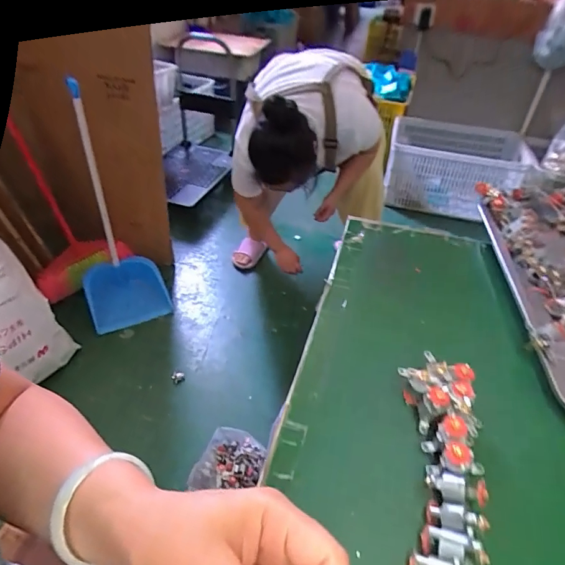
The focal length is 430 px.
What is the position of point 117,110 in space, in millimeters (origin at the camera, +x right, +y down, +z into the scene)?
(-460, -479, 1195)

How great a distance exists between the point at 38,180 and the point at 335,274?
3.852 ft

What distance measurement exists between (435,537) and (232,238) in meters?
1.38

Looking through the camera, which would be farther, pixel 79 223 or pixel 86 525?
pixel 79 223

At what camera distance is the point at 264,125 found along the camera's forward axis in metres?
0.95

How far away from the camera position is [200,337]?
1.30 m

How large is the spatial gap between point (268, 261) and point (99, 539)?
1309 millimetres

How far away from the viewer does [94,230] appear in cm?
133.7

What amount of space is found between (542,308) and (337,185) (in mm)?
975

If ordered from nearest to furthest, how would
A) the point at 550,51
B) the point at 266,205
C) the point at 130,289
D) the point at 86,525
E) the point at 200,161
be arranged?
the point at 86,525 < the point at 266,205 < the point at 130,289 < the point at 200,161 < the point at 550,51

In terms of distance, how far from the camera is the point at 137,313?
4.358 feet

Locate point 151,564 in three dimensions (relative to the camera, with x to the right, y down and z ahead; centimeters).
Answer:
(-5.7, 12.3, 18.8)

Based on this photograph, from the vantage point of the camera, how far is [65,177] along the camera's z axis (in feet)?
4.18

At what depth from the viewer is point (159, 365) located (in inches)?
49.12

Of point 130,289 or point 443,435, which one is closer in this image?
point 443,435

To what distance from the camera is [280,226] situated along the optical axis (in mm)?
1729

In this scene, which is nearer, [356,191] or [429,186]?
[356,191]

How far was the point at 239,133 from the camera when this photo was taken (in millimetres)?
1168

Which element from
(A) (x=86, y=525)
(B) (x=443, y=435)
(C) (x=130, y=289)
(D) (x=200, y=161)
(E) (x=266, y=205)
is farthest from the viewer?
(D) (x=200, y=161)

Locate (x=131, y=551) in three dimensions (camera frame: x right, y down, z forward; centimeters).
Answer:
(-6.8, 12.2, 19.5)

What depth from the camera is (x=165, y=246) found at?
1481mm

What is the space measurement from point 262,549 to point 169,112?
1.88 m

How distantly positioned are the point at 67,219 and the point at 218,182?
607 millimetres
